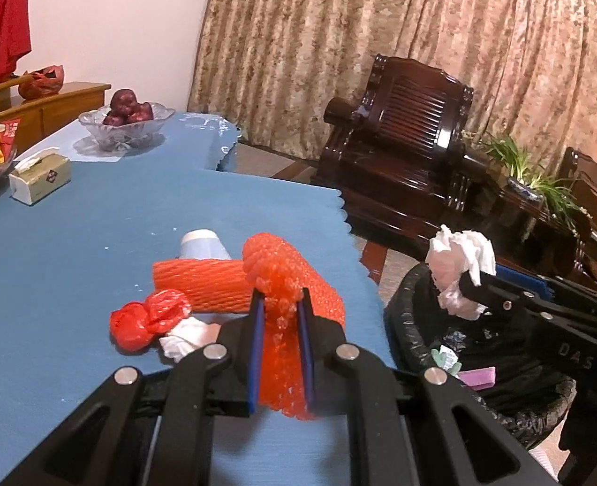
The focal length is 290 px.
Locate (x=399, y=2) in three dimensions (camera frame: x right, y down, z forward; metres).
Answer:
(0.745, -1.648, 1.391)

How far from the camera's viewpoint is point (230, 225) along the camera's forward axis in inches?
17.72

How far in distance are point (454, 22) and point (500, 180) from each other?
1.149 metres

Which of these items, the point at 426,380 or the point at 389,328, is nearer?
the point at 426,380

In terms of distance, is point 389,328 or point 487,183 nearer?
point 389,328

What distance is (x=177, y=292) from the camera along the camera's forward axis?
254 mm

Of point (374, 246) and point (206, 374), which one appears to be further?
point (374, 246)

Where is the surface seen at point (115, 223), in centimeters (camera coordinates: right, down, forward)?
(-28.2, -2.7, 38.2)

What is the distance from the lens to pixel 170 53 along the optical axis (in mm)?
1802

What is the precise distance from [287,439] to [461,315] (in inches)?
6.88

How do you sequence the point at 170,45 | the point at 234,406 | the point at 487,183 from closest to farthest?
the point at 234,406 → the point at 487,183 → the point at 170,45

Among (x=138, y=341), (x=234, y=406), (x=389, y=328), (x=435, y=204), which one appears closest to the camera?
(x=234, y=406)

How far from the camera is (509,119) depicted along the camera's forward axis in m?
1.474

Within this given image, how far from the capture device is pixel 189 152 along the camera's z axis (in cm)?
66.4

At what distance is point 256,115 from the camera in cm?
222.8

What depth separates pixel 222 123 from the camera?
1029 millimetres

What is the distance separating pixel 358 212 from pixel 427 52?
1280 millimetres

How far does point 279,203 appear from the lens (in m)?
0.528

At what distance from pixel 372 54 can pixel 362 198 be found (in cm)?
115.9

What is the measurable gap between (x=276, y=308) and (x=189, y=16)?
2.675 m

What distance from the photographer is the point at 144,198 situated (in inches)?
17.94

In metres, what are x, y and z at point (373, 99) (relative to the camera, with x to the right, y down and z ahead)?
(0.502, -0.924, 1.672)

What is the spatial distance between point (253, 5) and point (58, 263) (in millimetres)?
2438
